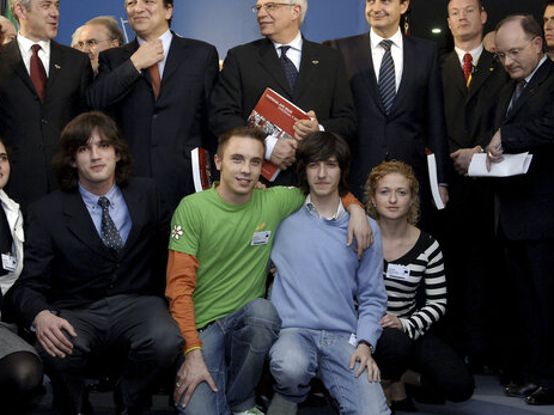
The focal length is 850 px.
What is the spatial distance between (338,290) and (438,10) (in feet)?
27.4

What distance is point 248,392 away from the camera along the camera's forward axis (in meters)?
3.13

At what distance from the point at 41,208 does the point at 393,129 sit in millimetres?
1525

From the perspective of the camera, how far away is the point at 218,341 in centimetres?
321

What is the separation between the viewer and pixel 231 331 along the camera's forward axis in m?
3.23

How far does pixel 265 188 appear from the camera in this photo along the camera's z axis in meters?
3.48

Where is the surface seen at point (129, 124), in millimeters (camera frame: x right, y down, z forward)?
(-637, -357, 3656)

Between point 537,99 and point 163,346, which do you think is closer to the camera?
point 163,346

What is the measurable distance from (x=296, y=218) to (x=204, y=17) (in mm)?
3397

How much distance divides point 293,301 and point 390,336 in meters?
0.39

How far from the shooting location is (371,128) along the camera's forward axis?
12.2ft

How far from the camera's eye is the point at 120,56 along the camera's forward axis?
3752mm

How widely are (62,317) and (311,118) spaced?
1240 mm

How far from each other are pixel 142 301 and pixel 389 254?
102cm

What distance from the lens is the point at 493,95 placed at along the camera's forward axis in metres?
4.20

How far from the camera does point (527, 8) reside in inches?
433

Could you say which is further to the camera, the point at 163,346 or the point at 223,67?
the point at 223,67

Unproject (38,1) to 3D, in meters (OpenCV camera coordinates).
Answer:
(-1.08, -0.93, 3.80)

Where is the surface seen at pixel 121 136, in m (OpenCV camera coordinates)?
(-0.62, -0.28, 3.38)

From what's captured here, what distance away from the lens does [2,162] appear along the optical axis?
3.17 metres
